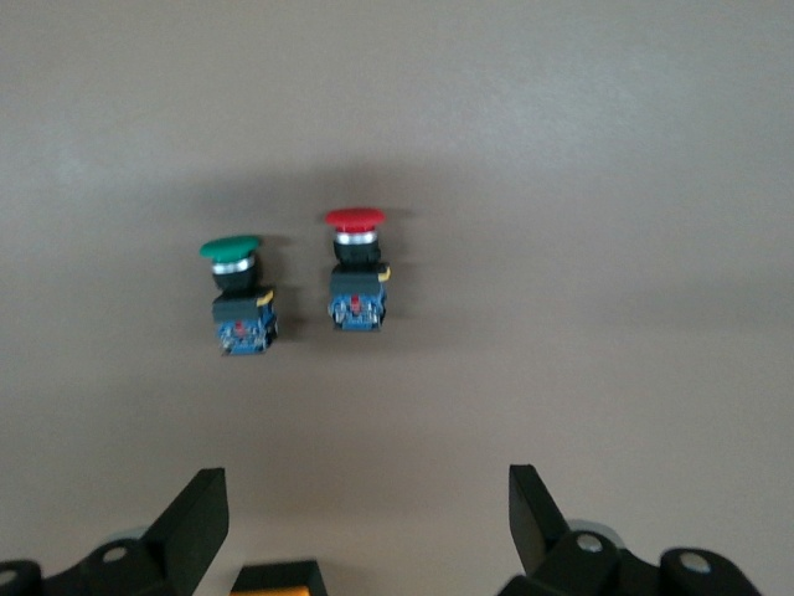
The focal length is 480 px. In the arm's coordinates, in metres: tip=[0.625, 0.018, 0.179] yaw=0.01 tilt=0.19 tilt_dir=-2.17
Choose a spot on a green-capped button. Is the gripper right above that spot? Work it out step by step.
Green-capped button: at (230, 248)
Where the gripper would land: (411, 310)
Gap right in the picture: about -0.117 m
Gap up in the picture: about 0.050 m
Picture right, in the arm's axes = (cos(yaw), sin(yaw)) = (cos(0.01), sin(0.01)) = (1.000, 0.010)
Picture up, in the arm's axes = (-sin(yaw), cos(yaw)) = (-0.010, 1.000)
Move = gap right * picture right + gap up * picture up = -0.117 * (1.000, 0.010) + 0.050 * (-0.010, 1.000) = (-0.118, 0.049) m
New position = tip + move = (0.625, 0.018) + (-0.118, 0.049) = (0.507, 0.067) m
Length of the move = sqrt((-0.118)^2 + 0.049^2) = 0.128 m
Lined up (within 0.02 m)? 0.128 >= 0.02, so no
